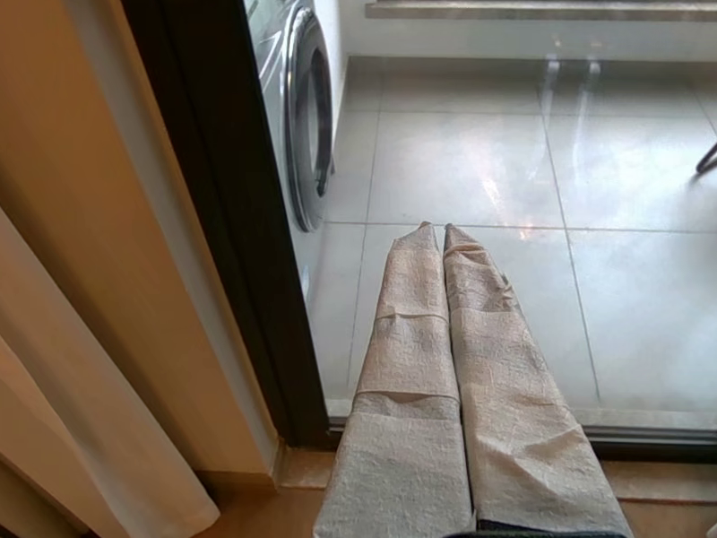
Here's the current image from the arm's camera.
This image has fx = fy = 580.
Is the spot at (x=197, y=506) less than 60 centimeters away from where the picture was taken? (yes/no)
No
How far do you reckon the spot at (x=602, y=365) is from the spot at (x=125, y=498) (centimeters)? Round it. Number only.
100
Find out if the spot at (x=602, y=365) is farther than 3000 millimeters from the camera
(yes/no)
No
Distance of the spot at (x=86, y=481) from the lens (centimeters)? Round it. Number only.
85
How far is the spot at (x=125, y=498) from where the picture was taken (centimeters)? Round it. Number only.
94
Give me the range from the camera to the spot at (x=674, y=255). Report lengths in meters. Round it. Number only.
1.51
